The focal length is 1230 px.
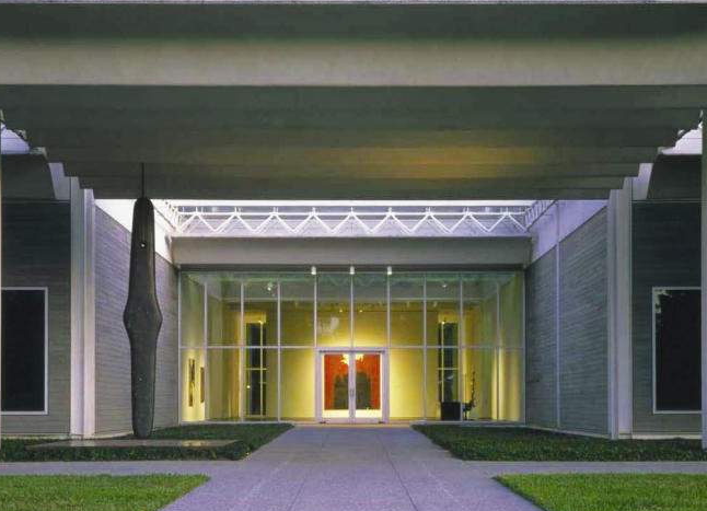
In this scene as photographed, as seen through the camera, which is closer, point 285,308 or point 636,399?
point 636,399

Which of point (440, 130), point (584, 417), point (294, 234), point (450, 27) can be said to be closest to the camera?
point (450, 27)

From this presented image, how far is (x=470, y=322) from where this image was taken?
3715 centimetres

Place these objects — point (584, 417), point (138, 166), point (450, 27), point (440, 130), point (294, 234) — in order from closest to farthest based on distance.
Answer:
1. point (450, 27)
2. point (440, 130)
3. point (138, 166)
4. point (584, 417)
5. point (294, 234)

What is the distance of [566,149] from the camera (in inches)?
867

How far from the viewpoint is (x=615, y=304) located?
970 inches

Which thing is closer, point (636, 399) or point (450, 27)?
point (450, 27)

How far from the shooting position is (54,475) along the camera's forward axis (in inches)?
591

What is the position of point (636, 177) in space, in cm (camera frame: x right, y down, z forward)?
(566, -156, 2466)

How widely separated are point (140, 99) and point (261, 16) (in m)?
2.47

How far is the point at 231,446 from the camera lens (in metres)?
19.7

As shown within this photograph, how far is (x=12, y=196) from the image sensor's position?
24477 mm

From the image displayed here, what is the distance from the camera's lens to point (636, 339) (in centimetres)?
2461

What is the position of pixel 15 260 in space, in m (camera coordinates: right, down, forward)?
(-6.85, 0.11, 24.91)

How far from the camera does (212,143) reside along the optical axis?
68.7 feet

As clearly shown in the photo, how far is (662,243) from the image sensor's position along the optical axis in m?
24.8

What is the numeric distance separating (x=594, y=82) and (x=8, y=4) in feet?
26.2

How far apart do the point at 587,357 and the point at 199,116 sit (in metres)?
12.0

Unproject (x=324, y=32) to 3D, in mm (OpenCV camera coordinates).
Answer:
(-398, -3068, 16834)

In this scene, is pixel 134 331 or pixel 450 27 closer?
pixel 450 27

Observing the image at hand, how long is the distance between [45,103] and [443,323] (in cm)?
2081

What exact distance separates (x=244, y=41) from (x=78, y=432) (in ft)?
35.6

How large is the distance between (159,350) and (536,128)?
15.0 metres
